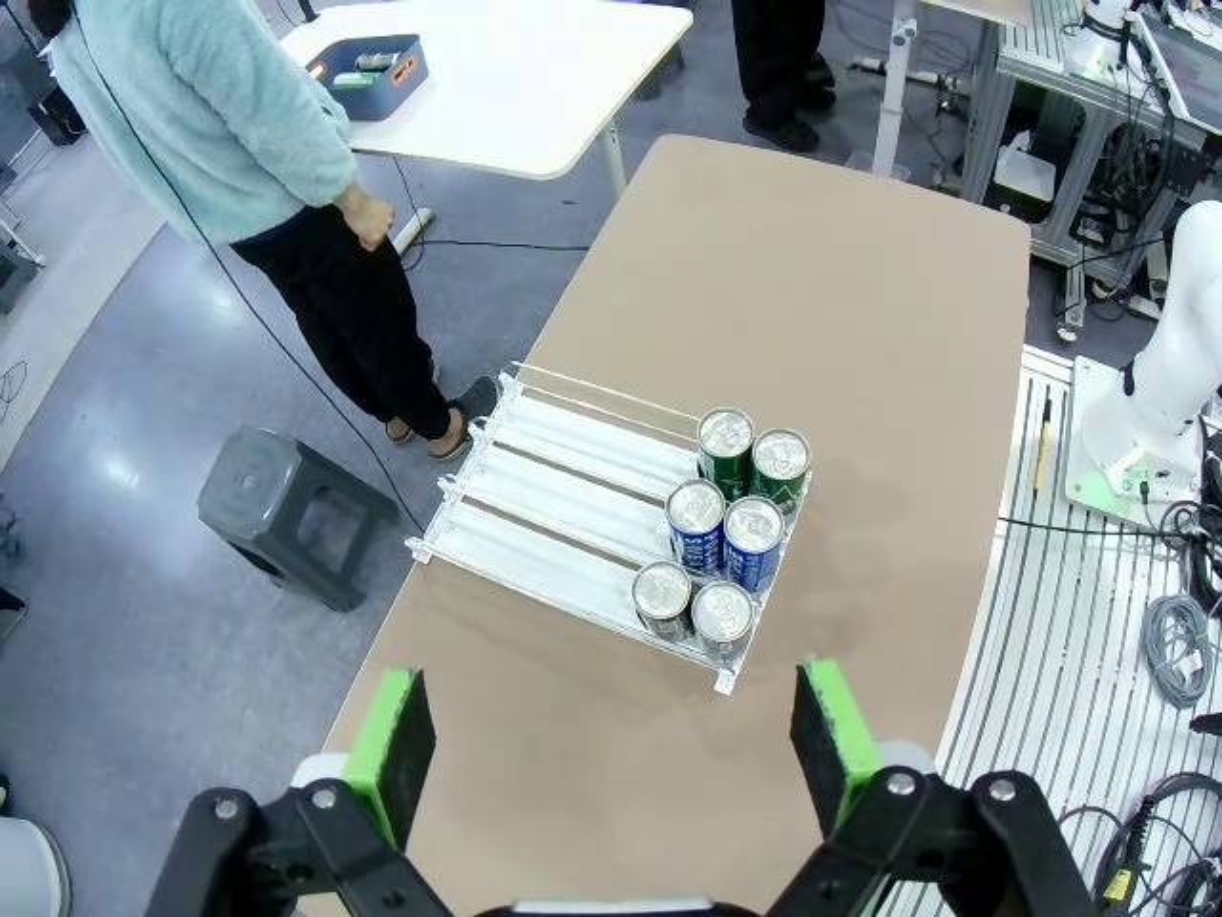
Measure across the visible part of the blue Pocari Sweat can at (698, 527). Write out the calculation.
True size ≈ 4.4 cm
Edge pixels: (671, 527), (722, 527)
Size in pixels = 722 − 671 = 51 px
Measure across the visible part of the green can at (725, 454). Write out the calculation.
True size ≈ 4.6 cm
Edge pixels: (699, 454), (751, 454)
Size in pixels = 751 − 699 = 52 px
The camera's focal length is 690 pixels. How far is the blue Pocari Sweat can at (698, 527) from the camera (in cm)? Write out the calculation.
Distance = focal length × true size ÷ size in pixels = 690 × 4.4 ÷ 51 = 59.5 cm
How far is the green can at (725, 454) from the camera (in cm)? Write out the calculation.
Distance = focal length × true size ÷ size in pixels = 690 × 4.6 ÷ 52 = 61.0 cm
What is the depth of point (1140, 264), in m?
1.750
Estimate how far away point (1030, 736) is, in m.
0.683
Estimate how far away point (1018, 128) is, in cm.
177.9
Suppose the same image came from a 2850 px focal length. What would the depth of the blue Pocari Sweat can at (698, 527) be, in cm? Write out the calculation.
Distance = focal length × true size ÷ size in pixels = 2850 × 4.4 ÷ 51 = 245.9 cm
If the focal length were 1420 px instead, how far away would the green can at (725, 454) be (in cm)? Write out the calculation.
Distance = focal length × true size ÷ size in pixels = 1420 × 4.6 ÷ 52 = 125.6 cm
